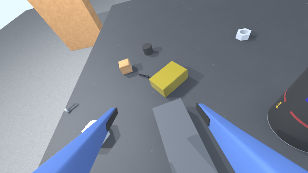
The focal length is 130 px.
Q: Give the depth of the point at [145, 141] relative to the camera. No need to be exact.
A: Around 22 cm.
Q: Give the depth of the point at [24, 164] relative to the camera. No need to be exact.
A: Around 106 cm.
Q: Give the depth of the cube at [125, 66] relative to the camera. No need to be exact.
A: Around 31 cm.
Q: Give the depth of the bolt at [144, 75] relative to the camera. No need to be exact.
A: Around 31 cm.
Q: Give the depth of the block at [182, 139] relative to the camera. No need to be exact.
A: Around 18 cm.
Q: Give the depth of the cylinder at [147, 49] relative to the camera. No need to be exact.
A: Around 34 cm.
